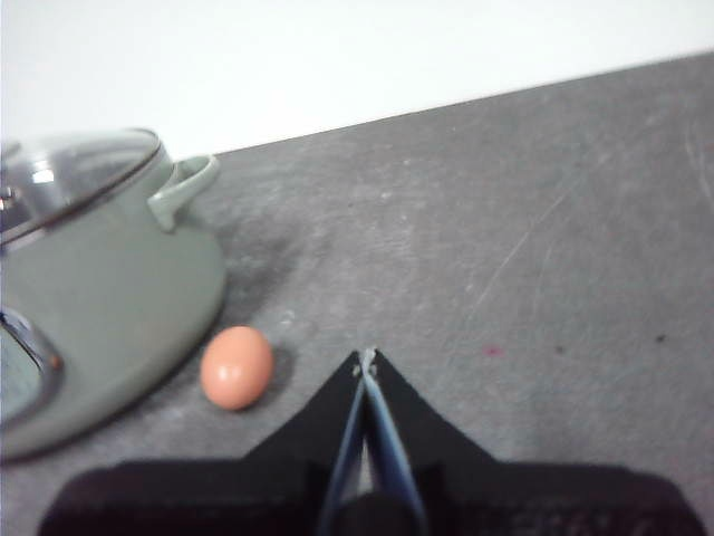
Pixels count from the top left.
Q1. For a person standing where the camera is and facing the same way, which hand, right or left, is nearer to the lid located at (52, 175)?
Options: right | left
A1. left

Q2. Which way must the camera pan, left or right, for the lid to leave the frame without ever passing the middle?
Options: right | left
A2. right

Q3. Sorting by position in the frame with the lowest in the image listed first, which of the lid or the egg located at (237, 363) comes first?
Options: the lid | the egg
A3. the egg

